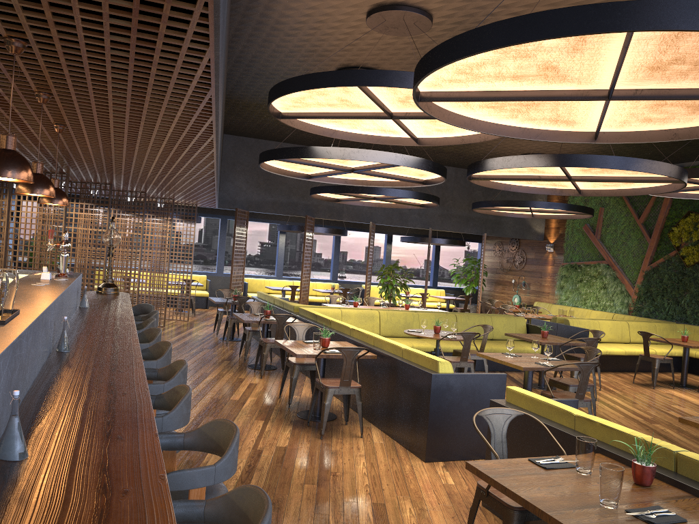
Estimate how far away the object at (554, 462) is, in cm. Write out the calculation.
Edges: (533, 462), (575, 460)
Physical size ≈ 22.6 cm
Size in pixels = √((575 - 533)² + (462 - 460)²) = 42 px
Focal length ≈ 610 px
Depth = focal length · physical size / size in pixels = 610 · 22.6 / 42 = 328.2 cm
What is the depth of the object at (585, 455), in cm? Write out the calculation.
Edges: (588, 436), (582, 474)
Physical size ≈ 20.0 cm
Size in pixels = √((588 - 582)² + (474 - 436)²) = 38 px
Depth = focal length · physical size / size in pixels = 610 · 20.0 / 38 = 321.1 cm
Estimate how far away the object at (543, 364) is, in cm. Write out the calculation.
Edges: (535, 362), (555, 365)
Physical size ≈ 21.7 cm
Size in pixels = √((555 - 535)² + (365 - 362)²) = 20 px
Depth = focal length · physical size / size in pixels = 610 · 21.7 / 20 = 661.9 cm
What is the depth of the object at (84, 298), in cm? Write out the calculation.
Edges: (85, 285), (85, 308)
Physical size ≈ 22.0 cm
Size in pixels = 308 - 285 = 23 px
Depth = focal length · physical size / size in pixels = 610 · 22.0 / 23 = 583.5 cm
